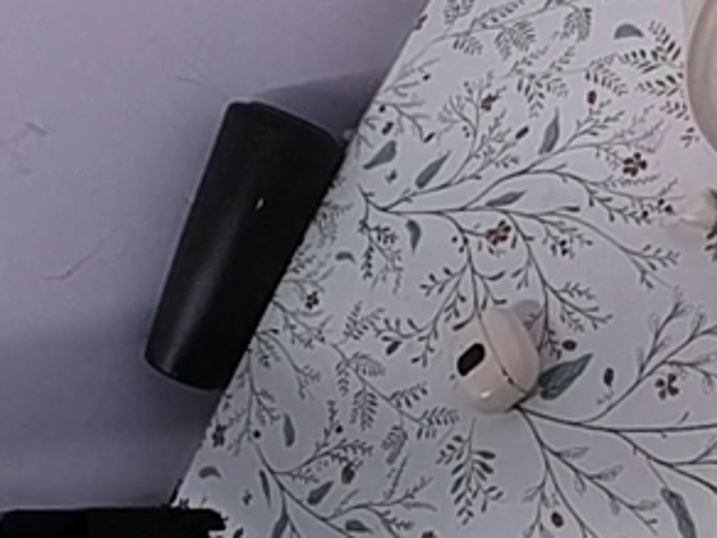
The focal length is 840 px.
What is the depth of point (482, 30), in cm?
55.8
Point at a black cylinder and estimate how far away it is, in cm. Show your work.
Pixel: (273, 165)
Opposite edges: (184, 384), (291, 117)
Span in pixels = √((291 − 184)² + (384 − 117)²) = 288 px
Physical span ≈ 21.2 cm
Distance = focal length × physical span / span in pixels = 840 × 21.2 / 288 = 61.8 cm
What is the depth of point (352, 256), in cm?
56.6
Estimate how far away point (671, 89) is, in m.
0.422
